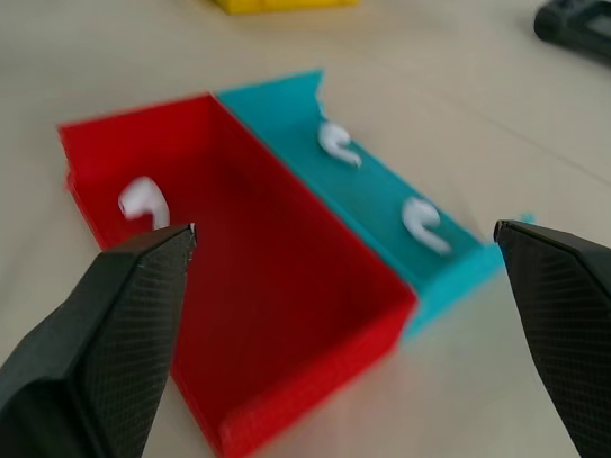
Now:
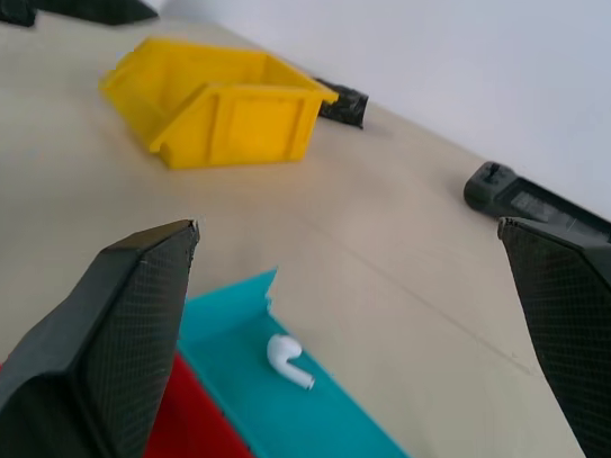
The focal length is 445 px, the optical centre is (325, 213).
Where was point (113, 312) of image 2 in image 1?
on the gripper
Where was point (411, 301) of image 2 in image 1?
[464, 112]
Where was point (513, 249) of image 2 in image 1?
on the gripper
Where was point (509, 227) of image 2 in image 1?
on the gripper
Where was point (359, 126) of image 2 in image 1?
out of view
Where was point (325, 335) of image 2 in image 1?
[375, 135]
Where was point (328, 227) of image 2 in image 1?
[382, 57]
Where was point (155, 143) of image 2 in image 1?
out of view
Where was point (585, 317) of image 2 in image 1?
on the gripper
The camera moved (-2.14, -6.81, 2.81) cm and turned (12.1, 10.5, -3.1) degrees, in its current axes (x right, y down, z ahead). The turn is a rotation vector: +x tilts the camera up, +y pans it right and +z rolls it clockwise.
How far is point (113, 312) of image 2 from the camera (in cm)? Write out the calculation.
Match in image 1: it moves with the camera, so can't triangulate
Depth by eye ≈ 6.2 cm
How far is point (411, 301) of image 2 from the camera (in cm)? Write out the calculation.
Match in image 1: (464, 112)
Lens distortion: small
Corrected for the turn = (464, 112) rotated by (-12.1, -10.5, 3.1) degrees = (379, 215)
Disparity in y = 215 - 301 = -86 px
Pixels from centre = 215 - 213 = 2 px
Depth = (focal length · move down - pixels from centre · move ahead) / disparity = (445 · (-6.81) - 2 · 2.81) / (-86) = (-3030.45 - 5.62) / (-86) = -3036.07 / (-86) = 35.3 cm
